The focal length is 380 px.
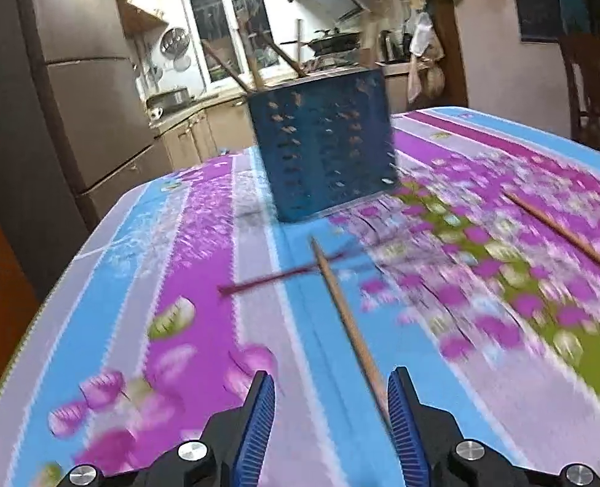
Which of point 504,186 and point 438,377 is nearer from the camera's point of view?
point 438,377

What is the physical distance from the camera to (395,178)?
409 millimetres

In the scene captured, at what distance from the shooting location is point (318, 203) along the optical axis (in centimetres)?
39.2

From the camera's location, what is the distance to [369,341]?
0.220 meters

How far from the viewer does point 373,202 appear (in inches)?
15.61

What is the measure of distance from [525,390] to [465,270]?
114mm

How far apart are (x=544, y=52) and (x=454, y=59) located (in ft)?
1.808

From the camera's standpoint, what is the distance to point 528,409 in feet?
0.485

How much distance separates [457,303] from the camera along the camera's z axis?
0.230m

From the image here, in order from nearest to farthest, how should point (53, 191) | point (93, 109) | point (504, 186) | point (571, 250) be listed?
point (571, 250)
point (504, 186)
point (53, 191)
point (93, 109)

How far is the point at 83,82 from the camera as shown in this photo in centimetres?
85.6

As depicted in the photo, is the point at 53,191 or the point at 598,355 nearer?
the point at 598,355

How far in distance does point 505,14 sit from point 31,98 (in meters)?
1.846

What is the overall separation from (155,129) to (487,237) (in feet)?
5.672

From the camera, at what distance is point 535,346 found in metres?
0.180

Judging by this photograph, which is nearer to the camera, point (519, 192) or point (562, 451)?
point (562, 451)

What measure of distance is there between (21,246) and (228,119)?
248.2 cm

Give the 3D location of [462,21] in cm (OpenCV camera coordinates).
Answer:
(67.4, -98.6, 132.9)

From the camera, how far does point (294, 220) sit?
39.9 centimetres

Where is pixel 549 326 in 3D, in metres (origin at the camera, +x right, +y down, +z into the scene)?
(0.150, 0.047, 0.188)

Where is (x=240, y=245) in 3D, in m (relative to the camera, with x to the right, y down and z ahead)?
(-0.060, 0.001, 0.381)

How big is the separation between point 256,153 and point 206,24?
3.260m

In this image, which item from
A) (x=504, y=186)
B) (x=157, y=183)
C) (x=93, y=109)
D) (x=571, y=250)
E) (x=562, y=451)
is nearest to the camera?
(x=562, y=451)
